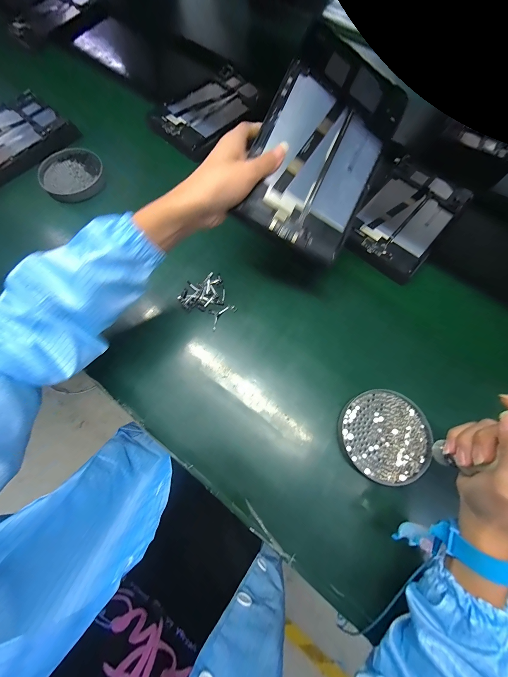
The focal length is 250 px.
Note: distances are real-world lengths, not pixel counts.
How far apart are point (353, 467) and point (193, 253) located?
0.40 meters

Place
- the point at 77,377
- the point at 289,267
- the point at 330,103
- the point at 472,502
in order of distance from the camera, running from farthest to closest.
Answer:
the point at 77,377, the point at 289,267, the point at 330,103, the point at 472,502

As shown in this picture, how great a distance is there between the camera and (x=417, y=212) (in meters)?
0.46

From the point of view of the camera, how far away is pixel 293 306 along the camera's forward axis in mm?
416

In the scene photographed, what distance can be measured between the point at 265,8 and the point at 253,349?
1.13 meters

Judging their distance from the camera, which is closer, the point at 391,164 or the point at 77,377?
the point at 391,164

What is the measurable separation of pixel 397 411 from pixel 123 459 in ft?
1.23

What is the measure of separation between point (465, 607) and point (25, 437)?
0.41m

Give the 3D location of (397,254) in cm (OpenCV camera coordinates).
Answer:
(24.1, -14.1, 42.6)

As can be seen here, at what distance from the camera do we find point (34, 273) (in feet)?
0.84

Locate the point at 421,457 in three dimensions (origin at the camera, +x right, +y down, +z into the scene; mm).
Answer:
(212, 151, 322)

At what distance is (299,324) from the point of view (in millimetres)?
403

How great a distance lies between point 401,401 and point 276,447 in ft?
0.60

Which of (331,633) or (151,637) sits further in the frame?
(331,633)

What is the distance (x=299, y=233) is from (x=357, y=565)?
1.318 ft

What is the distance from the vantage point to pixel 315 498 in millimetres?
320

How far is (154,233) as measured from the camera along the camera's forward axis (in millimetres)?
274

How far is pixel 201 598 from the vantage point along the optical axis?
38.5 cm

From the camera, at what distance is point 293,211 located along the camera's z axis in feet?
1.01

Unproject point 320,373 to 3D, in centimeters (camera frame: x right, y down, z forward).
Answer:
(9.8, 5.1, 37.0)

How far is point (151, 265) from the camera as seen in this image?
0.29 m

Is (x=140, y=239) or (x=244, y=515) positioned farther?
(x=244, y=515)

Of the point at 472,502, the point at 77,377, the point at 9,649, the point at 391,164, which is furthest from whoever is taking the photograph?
the point at 77,377
